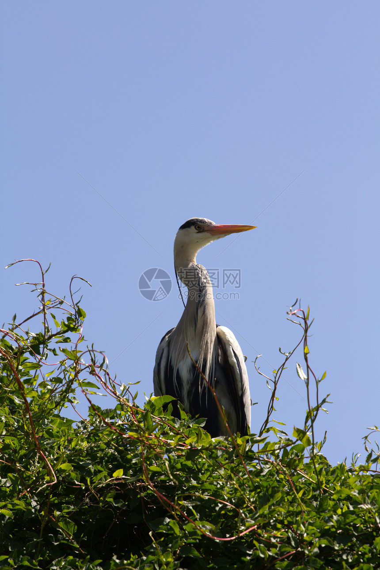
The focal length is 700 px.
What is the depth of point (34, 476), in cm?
95.8
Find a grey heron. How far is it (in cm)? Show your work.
Location: (203, 342)
Edges: (191, 219), (213, 436)
Apparent size = √((213 - 191)² + (436 - 219)²) = 218 px
Actual size ≈ 54.0 cm
Depth = focal length · actual size / apparent size = 700 · 54.0 / 218 = 173.4 cm
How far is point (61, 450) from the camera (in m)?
0.976
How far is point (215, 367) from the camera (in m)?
1.707
